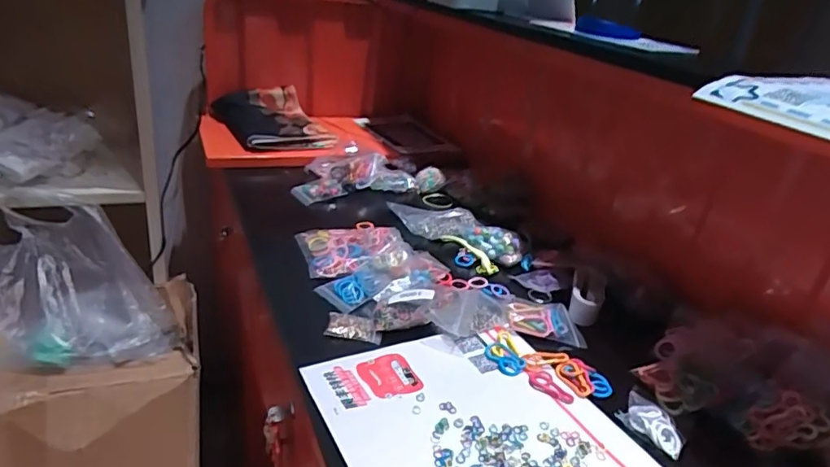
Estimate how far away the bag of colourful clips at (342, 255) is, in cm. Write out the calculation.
Endpoints: (299, 247), (403, 240)
Physical size ~ 13.9 cm
Apparent size = sqrt((403 - 299)**2 + (247 - 240)**2) = 104 px
Focal length ~ 540 px
Depth = focal length * physical size / apparent size = 540 * 13.9 / 104 = 72.2 cm
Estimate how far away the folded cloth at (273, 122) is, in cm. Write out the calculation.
Endpoints: (210, 105), (337, 142)
Physical size ~ 27.7 cm
Apparent size = sqrt((337 - 210)**2 + (142 - 105)**2) = 132 px
Depth = focal length * physical size / apparent size = 540 * 27.7 / 132 = 113.3 cm
